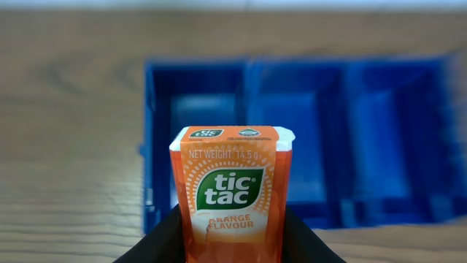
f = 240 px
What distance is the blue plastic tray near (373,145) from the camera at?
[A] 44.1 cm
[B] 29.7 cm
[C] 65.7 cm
B
